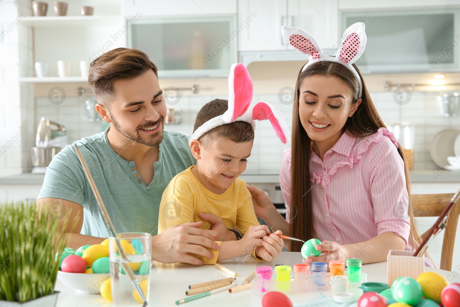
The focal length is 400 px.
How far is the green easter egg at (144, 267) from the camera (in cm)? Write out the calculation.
Edge pixels: (145, 260), (144, 275)
Physical span: about 2.7 cm
Apparent span = sqrt((145 - 144)^2 + (275 - 260)^2) = 15 px
Depth = focal length * physical span / apparent span = 400 * 2.7 / 15 = 72.0 cm
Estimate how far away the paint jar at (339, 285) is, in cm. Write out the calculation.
Edge pixels: (333, 275), (333, 295)
Physical span: about 4.1 cm
Apparent span = 295 - 275 = 20 px
Depth = focal length * physical span / apparent span = 400 * 4.1 / 20 = 82.0 cm
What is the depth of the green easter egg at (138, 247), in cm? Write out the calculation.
Edge pixels: (134, 238), (141, 254)
Physical span: about 3.1 cm
Apparent span = sqrt((141 - 134)^2 + (254 - 238)^2) = 17 px
Depth = focal length * physical span / apparent span = 400 * 3.1 / 17 = 72.9 cm
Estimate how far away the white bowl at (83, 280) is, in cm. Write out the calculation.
Edge pixels: (57, 274), (109, 277)
Physical span: about 11.0 cm
Apparent span = sqrt((109 - 57)^2 + (277 - 274)^2) = 52 px
Depth = focal length * physical span / apparent span = 400 * 11.0 / 52 = 84.6 cm
